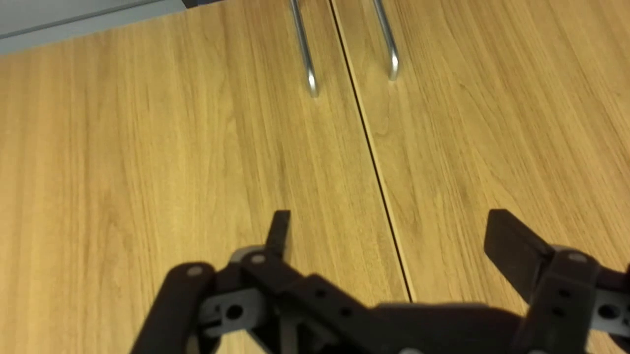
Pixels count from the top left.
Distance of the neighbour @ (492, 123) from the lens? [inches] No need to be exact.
13 inches

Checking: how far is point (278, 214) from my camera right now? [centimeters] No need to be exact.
15 centimeters

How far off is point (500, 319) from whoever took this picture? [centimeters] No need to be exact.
9 centimeters

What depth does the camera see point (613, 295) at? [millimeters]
111 millimeters

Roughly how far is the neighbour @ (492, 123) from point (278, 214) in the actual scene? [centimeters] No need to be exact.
26 centimeters

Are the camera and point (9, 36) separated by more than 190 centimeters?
no

